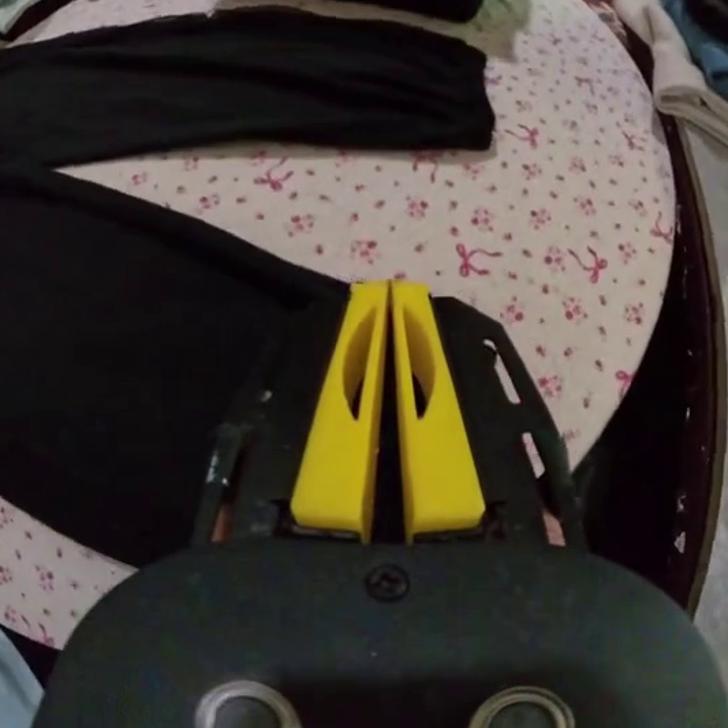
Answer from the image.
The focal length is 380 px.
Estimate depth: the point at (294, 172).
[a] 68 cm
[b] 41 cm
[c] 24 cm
c
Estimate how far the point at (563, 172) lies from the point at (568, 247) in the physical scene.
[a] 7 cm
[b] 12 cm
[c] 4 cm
a
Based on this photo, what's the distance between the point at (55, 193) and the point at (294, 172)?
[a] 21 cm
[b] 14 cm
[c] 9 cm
a
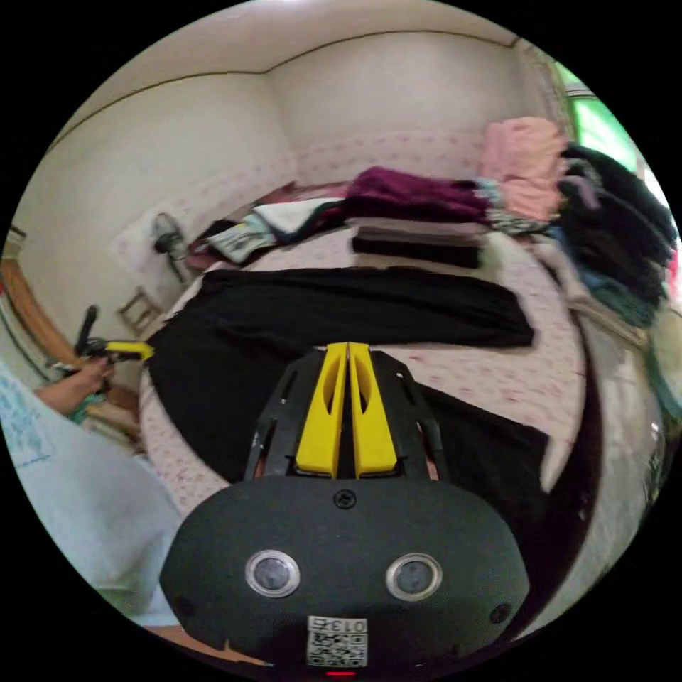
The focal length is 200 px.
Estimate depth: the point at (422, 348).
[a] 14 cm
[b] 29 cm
b
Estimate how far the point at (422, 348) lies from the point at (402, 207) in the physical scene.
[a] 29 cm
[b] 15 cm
a
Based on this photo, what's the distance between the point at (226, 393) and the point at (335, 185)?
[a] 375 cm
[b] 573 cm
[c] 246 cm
c
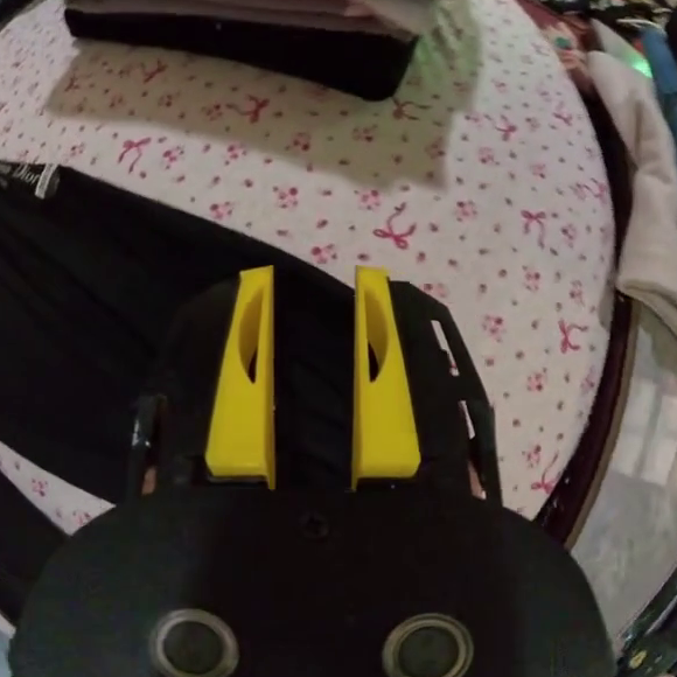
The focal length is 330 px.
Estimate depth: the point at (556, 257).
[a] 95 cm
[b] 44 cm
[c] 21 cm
c
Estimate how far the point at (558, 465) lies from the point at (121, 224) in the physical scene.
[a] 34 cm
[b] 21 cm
a
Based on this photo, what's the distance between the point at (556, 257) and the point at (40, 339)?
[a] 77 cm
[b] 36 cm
b
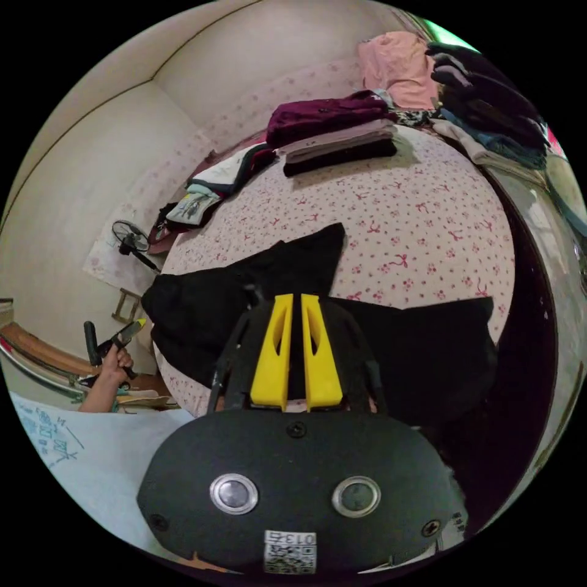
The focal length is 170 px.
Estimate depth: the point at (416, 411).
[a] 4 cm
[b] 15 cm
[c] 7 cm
b
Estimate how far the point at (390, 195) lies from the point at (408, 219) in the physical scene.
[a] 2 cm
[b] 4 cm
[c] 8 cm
c
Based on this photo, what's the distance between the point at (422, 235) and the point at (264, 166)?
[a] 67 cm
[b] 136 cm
a
